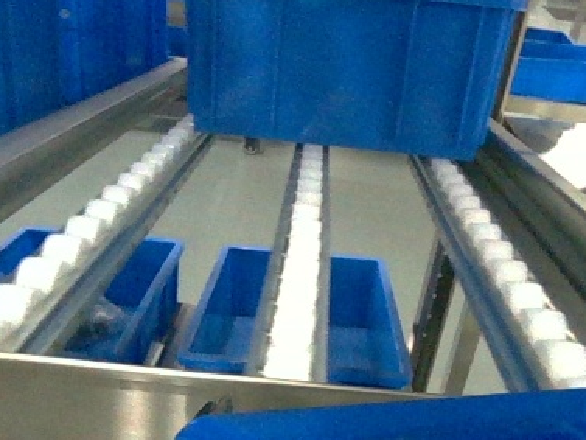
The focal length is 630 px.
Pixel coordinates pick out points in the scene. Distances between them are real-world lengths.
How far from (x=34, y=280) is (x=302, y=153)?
0.367 m

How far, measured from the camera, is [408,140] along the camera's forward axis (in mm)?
683

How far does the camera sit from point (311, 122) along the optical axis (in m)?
0.687

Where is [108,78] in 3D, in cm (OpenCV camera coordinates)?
(-23.0, -17.4, 81.9)

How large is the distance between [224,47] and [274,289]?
14.32 inches

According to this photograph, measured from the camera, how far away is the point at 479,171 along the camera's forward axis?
0.717 m

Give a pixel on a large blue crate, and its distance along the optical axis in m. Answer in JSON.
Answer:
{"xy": [352, 42], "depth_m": 0.652}

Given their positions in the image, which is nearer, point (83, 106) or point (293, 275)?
point (293, 275)

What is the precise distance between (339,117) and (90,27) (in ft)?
1.011

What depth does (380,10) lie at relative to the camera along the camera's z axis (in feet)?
2.095

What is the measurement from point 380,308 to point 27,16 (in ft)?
2.687

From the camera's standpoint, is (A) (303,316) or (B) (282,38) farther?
(B) (282,38)

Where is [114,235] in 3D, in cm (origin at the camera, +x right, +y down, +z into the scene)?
(-12.5, 1.2, 44.7)

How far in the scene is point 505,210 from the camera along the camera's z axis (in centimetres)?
61.9

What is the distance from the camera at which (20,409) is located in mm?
242

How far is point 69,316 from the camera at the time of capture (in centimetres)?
36.2

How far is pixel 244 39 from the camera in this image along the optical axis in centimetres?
66.2

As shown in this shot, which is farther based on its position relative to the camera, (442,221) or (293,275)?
(442,221)
